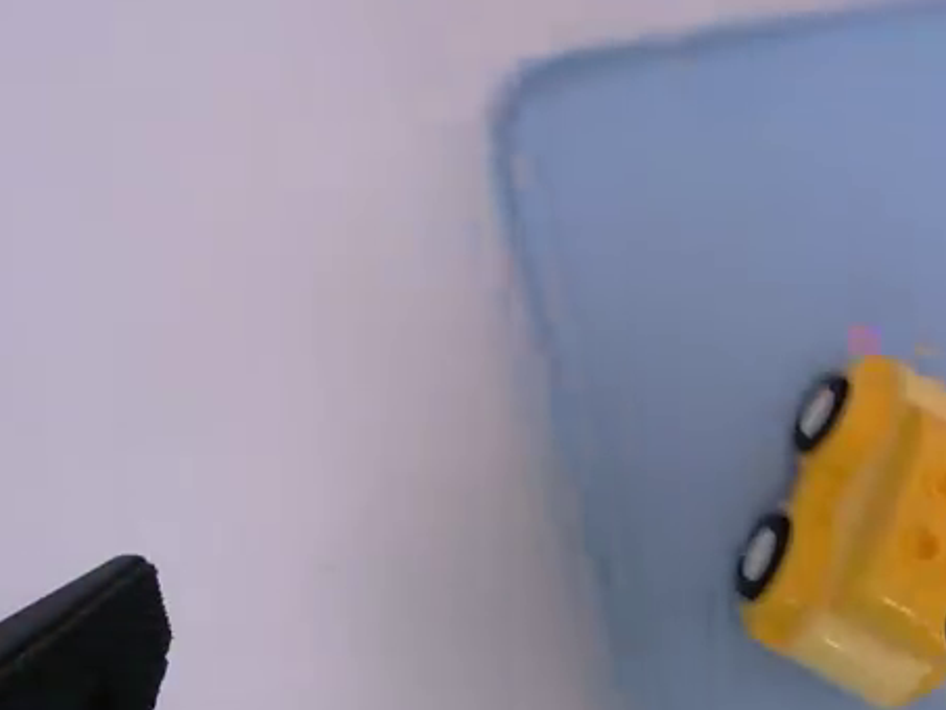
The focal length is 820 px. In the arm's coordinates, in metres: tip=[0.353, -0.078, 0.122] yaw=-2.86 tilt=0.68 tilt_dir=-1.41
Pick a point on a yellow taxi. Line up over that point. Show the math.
Yellow taxi: pixel (886, 571)
Where the gripper would land: (503, 528)
Gap right in the image ≈ 0.092 m
Gap up in the image ≈ -0.008 m
Image right, in the arm's axes = (cos(yaw), sin(yaw)) = (cos(-2.86), sin(-2.86)) = (-0.961, -0.278)
Image up, in the arm's axes = (-sin(yaw), cos(yaw)) = (0.278, -0.961)
Move = gap right × image right + gap up × image up = 0.092 × (-0.961, -0.278) + (-0.008) × (0.278, -0.961) = (-0.091, -0.018) m
Goal = tip + move = (0.353, -0.078) + (-0.091, -0.018) = (0.262, -0.096) m
Distance to move = √((-0.091)² + (-0.018)²) = 0.093 m
Lined up to begin with (within 0.02 m)? 0.093 ≥ 0.02, so no
